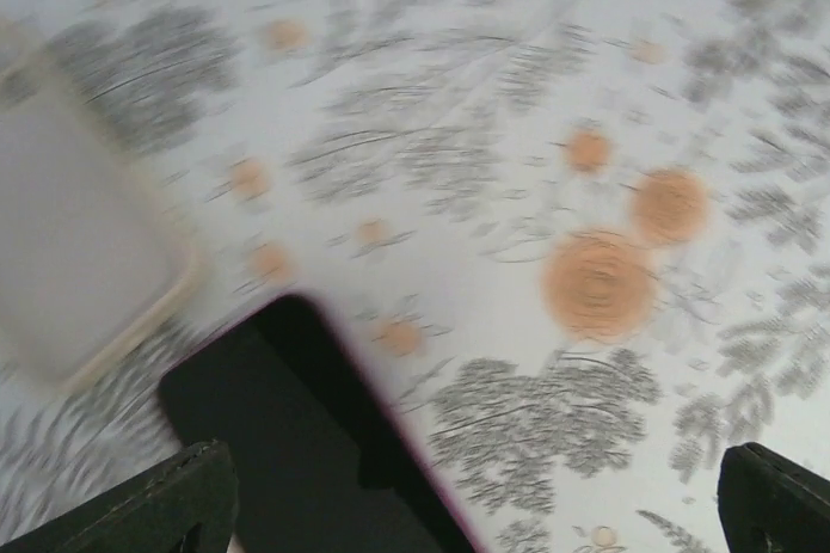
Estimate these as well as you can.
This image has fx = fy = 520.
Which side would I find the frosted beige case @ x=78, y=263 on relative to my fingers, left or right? left
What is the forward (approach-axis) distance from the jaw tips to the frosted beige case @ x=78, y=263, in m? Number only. 0.111
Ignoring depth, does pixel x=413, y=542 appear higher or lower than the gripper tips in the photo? lower
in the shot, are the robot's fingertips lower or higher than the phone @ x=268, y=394 lower
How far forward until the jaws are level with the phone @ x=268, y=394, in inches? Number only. 3.2
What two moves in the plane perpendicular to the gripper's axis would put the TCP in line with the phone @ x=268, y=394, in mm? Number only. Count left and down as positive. (77, 45)
